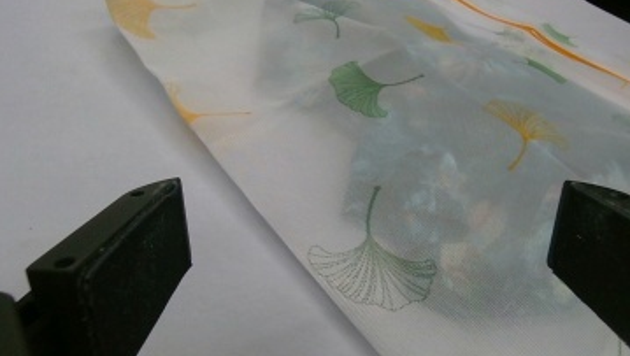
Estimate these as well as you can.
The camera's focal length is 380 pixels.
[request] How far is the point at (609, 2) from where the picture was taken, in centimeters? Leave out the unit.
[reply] 62.9
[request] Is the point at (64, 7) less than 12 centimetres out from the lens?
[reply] no
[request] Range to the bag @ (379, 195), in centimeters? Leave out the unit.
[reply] 20.7
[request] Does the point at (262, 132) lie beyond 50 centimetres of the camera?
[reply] no
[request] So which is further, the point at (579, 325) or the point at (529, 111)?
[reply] point at (529, 111)
